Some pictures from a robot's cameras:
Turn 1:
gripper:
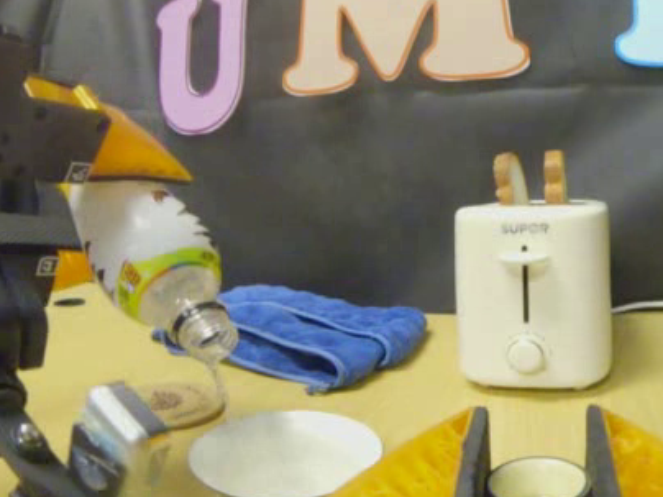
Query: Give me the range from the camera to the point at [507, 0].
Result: about 672 millimetres
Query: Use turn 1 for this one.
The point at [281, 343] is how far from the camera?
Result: about 532 millimetres
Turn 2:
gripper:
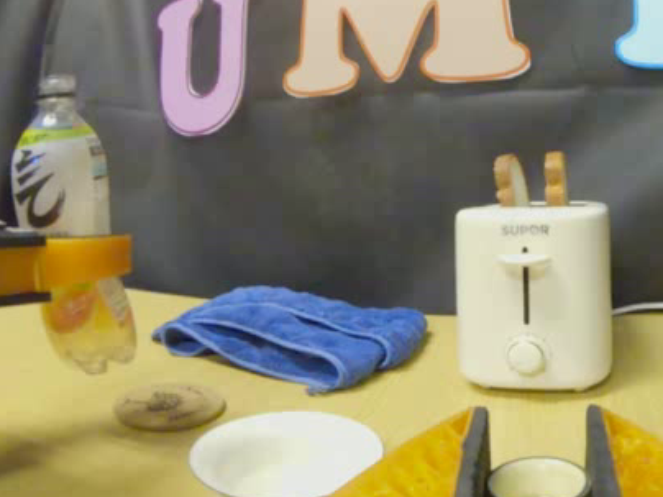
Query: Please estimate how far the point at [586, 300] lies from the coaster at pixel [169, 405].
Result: about 381 millimetres
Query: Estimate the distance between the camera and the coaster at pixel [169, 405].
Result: about 446 millimetres
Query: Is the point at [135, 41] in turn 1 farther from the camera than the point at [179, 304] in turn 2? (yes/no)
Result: yes
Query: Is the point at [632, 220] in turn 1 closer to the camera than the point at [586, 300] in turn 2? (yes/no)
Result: no
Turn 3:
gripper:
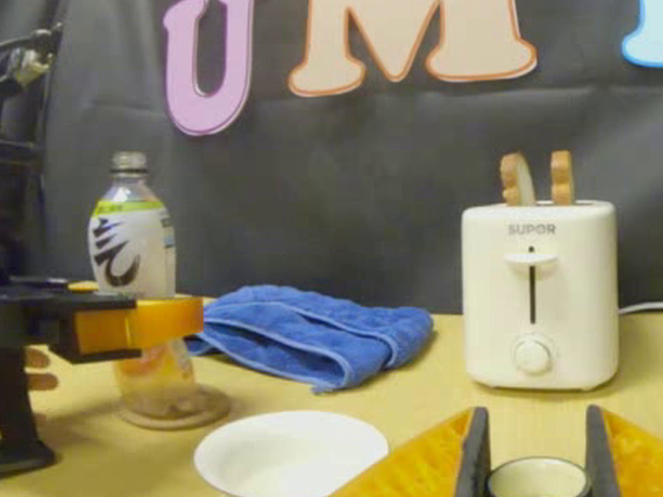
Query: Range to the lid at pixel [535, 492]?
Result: about 114 millimetres
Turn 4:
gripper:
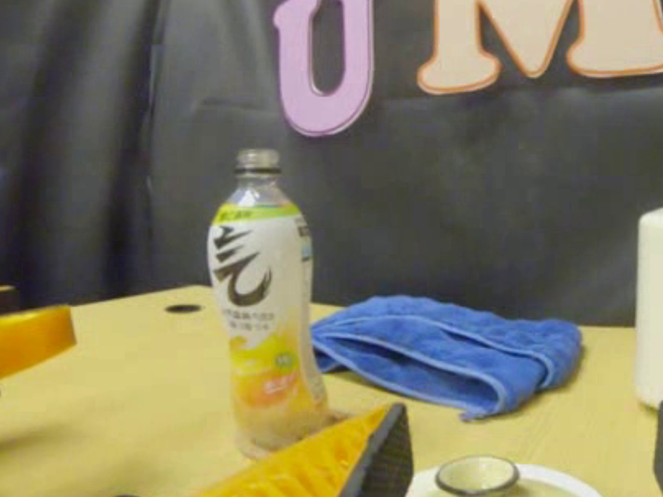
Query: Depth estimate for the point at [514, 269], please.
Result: about 755 millimetres
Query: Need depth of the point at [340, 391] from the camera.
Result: about 492 millimetres
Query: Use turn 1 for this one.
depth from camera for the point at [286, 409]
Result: about 449 millimetres
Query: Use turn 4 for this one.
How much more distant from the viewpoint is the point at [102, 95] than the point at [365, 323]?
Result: about 508 millimetres
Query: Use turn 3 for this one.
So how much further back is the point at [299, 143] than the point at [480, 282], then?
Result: about 447 millimetres
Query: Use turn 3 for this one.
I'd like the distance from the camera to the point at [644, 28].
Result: about 578 millimetres
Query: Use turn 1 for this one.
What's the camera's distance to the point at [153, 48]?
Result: about 1043 millimetres
